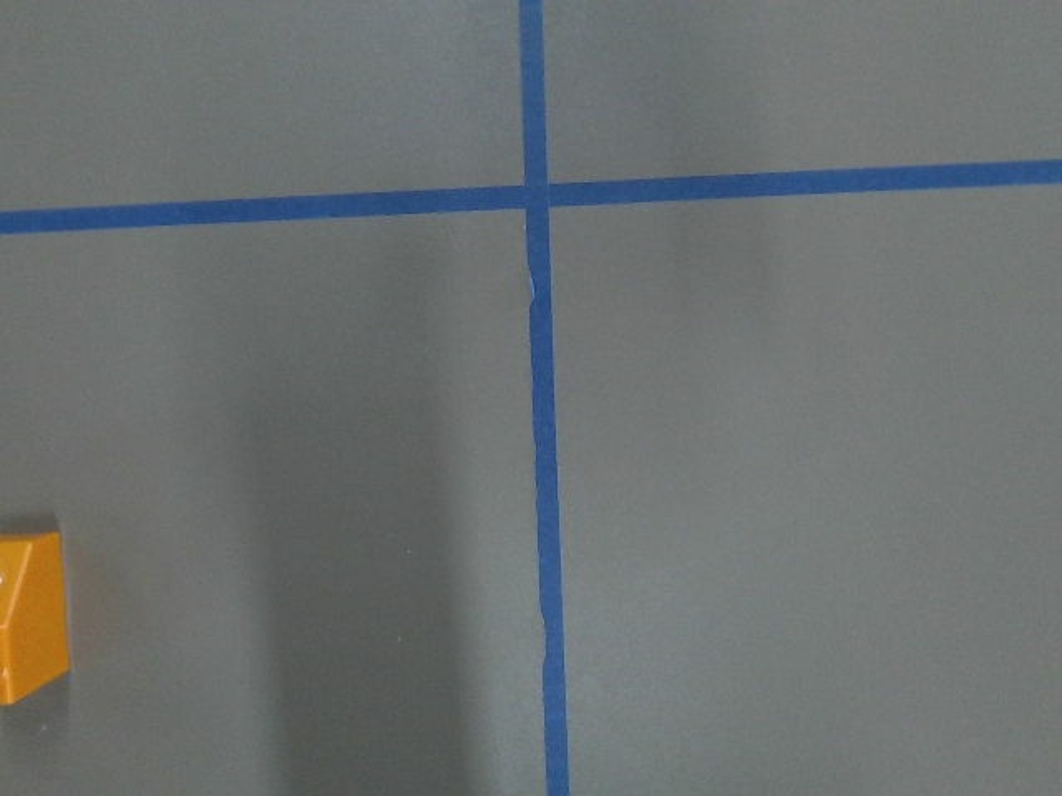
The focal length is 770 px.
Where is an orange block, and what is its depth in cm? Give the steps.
Pixel: (35, 650)
Edge pixels: (34, 534), (34, 690)
Size in pixels = 690 - 534 = 156 px
Actual size ≈ 6.5 cm
Depth = focal length · actual size / size in pixels = 770 · 6.5 / 156 = 32.1 cm
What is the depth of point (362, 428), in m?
0.336
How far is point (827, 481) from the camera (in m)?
0.330
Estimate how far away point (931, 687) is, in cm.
33.2
